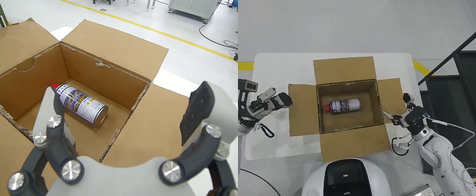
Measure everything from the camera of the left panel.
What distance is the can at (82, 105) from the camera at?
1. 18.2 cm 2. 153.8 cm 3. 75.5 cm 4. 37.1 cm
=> 4
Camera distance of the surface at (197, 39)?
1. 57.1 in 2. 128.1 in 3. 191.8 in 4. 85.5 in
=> 4
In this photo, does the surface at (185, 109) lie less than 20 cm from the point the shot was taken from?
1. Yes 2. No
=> 2
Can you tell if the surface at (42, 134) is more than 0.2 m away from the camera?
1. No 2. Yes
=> 1
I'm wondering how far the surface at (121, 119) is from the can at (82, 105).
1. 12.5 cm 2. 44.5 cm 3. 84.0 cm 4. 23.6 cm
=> 1
